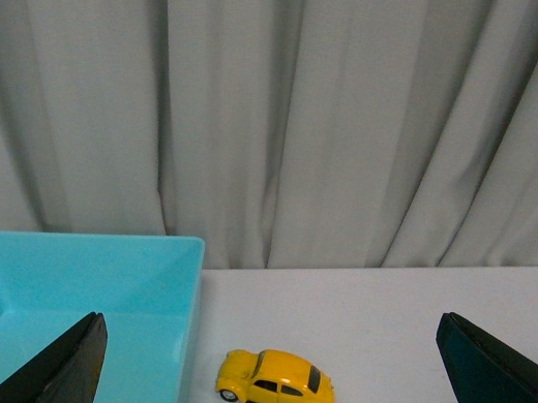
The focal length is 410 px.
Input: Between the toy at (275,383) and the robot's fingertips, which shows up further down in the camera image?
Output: The toy at (275,383) is further down in the camera image.
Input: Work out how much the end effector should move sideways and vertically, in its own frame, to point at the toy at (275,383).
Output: To center the toy at (275,383) on the tool axis, the gripper moves 3.1 cm to the right and 21.8 cm down.
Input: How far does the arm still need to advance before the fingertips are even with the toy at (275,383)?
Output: Still 15.9 cm.
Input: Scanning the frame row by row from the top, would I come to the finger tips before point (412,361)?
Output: Yes.
